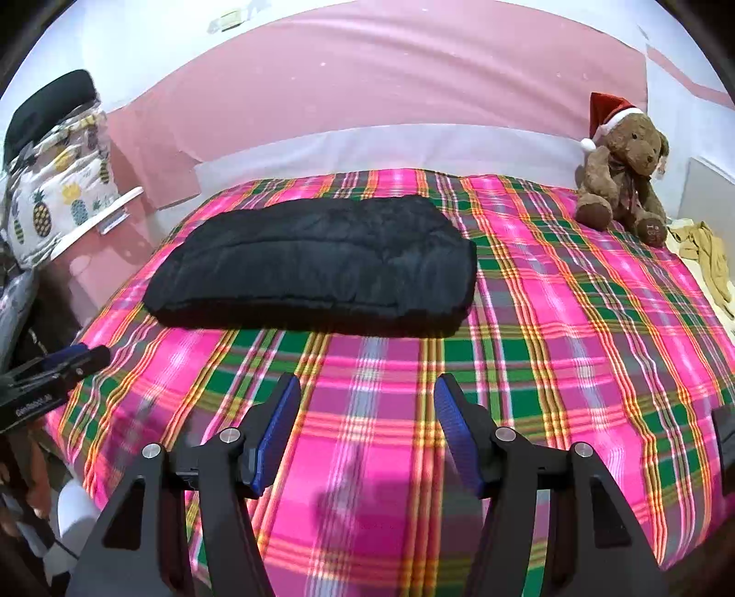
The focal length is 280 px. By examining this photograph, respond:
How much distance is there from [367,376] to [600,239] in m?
0.65

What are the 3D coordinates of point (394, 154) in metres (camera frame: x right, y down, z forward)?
(0.092, -0.477, 0.782)

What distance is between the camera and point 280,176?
0.88 m

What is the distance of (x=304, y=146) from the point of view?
31.58 inches

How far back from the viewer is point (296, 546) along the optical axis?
16.6 cm

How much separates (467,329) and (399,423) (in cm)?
15.4

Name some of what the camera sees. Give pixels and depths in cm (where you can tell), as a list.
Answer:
- plaid bedspread [574,322]: 32.5 cm
- Santa hat [607,109]

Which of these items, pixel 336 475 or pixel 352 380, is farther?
pixel 352 380

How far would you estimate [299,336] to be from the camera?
356 millimetres

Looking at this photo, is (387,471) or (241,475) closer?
(241,475)

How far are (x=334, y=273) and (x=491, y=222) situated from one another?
0.43m

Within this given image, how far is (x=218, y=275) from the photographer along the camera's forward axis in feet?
1.10

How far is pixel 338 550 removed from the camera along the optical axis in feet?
0.54

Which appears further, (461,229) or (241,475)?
(461,229)

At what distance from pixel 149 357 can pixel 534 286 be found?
60.5 centimetres

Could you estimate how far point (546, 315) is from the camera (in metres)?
0.34

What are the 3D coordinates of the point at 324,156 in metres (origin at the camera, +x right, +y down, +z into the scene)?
(-0.131, -0.492, 0.818)

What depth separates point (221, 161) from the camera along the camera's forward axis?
0.86 metres
